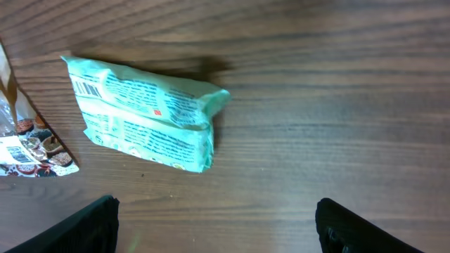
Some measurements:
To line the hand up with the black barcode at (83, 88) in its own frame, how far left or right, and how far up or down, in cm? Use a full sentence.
The in-plane displacement from the gripper axis to the black barcode at (83, 88) amounts to 10.2 cm left and 2.7 cm up.
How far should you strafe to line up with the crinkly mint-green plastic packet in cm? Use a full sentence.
The horizontal offset in the image from the tool tip to the crinkly mint-green plastic packet is 5.1 cm left.
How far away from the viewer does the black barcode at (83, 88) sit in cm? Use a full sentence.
Along the camera's viewing axis, the black barcode at (83, 88) is 16.5 cm out.
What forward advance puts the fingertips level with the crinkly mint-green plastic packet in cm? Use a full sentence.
The remaining forward travel before the fingers are even with the crinkly mint-green plastic packet is 7.5 cm.
